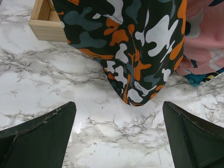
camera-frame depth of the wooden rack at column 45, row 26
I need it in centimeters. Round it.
around 35 cm
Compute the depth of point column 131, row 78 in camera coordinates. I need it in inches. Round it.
around 9 in
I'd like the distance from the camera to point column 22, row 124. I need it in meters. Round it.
around 0.09 m
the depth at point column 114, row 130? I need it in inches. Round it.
around 13 in
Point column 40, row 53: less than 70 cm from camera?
yes
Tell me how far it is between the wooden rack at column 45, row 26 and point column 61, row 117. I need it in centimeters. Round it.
around 30 cm
